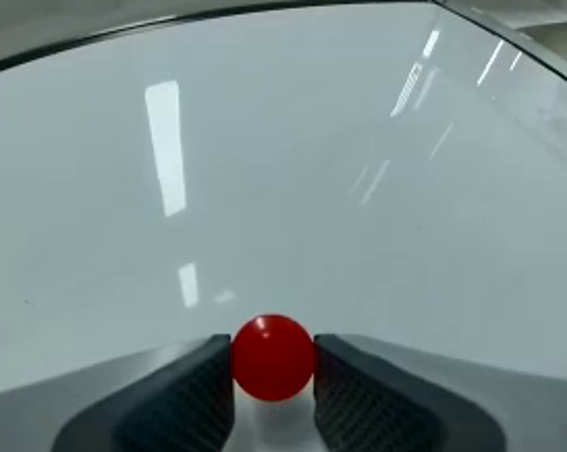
Question: So how far away from us is the red magnet located at x=273, y=361 in this picture in m? Reply in plain English.
Answer: In camera coordinates, the red magnet located at x=273, y=361 has a depth of 0.102 m.

Question: Estimate the distance that separates the spot at x=341, y=36 and the red magnet located at x=273, y=361. Report lengths in m. Reply in plain English.
Answer: Measured in 3D, the distance from the spot at x=341, y=36 to the red magnet located at x=273, y=361 is 0.373 m.

Question: Tell me how far it is between the spot at x=516, y=251 and the spot at x=300, y=162. Report lengths in m. Reply in plain English.
Answer: Straight-line distance, the spot at x=516, y=251 to the spot at x=300, y=162: 0.155 m.

Question: Can you tell how far the spot at x=559, y=113 is from the camera in m? Reply in plain English.
Answer: The spot at x=559, y=113 is at a depth of 0.332 m.

Question: What is the depth value of the spot at x=300, y=162 in m? Reply in plain English.
Answer: The estimated depth of the spot at x=300, y=162 from the camera is 0.199 m.

Question: How far is the spot at x=271, y=363 away from the spot at x=559, y=113 in m? Reply in plain English.
Answer: A string stretched from the spot at x=271, y=363 to the spot at x=559, y=113 would measure 0.485 m.

Question: which one is more distant the spot at x=341, y=36 or the spot at x=235, y=187
Reply in plain English.
Answer: Between the spot at x=341, y=36 and the spot at x=235, y=187, the object deeper in the scene is the spot at x=341, y=36.

